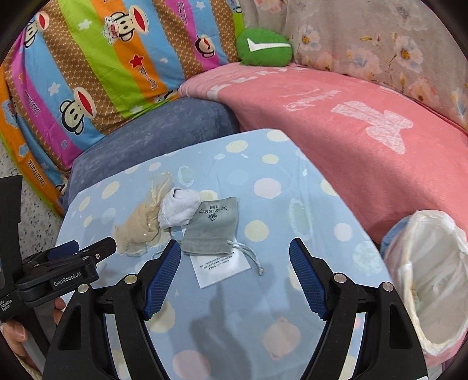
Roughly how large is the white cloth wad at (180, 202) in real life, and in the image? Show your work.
Physical size ~ 5.8 cm
Opposite edges: (174, 226), (184, 188)
Size in pixels = sqrt((184 - 174)**2 + (226 - 188)**2) = 39 px
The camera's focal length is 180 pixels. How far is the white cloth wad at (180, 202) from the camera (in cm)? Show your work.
Distance = focal length * physical size / size in pixels = 180 * 5.8 / 39 = 26.8 cm
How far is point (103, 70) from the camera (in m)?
0.490
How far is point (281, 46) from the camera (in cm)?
80.7
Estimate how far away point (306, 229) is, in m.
0.237
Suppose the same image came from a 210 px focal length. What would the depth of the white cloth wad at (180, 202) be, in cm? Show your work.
Distance = focal length * physical size / size in pixels = 210 * 5.8 / 39 = 31.2 cm
